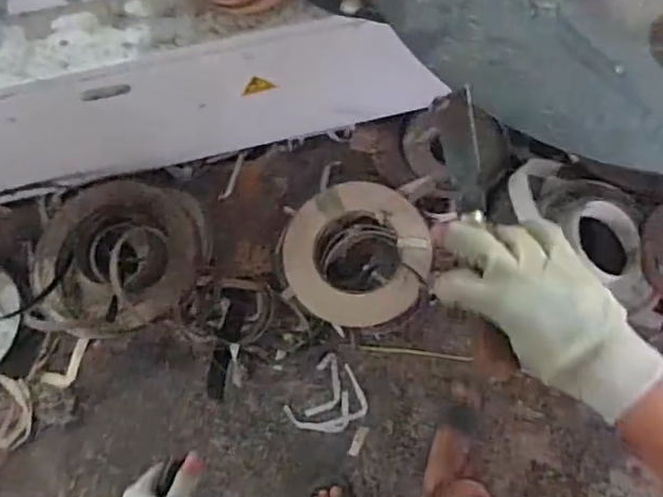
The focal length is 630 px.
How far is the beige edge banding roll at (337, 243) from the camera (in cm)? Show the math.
Opposite edges: (279, 256), (433, 256)
Actual size ≈ 37.3 cm
Size in pixels = 433 - 279 = 154 px
Depth = focal length * actual size / size in pixels = 630 * 37.3 / 154 = 152.6 cm
